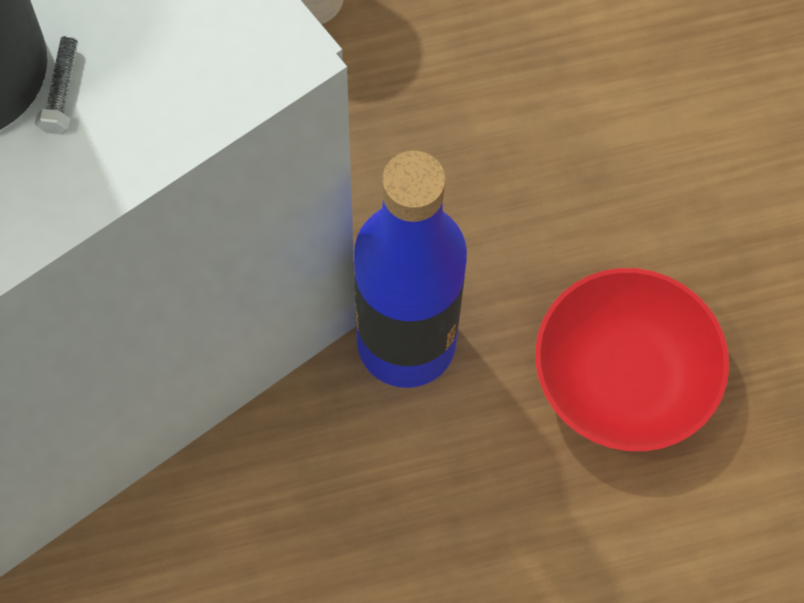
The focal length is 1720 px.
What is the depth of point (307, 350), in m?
1.021
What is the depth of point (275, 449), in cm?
101.6
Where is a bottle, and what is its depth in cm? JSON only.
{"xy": [409, 276], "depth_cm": 88.4}
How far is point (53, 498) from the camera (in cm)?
94.0
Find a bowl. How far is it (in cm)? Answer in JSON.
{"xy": [632, 359], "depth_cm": 103.5}
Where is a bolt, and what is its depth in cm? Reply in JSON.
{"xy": [59, 89], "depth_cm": 72.5}
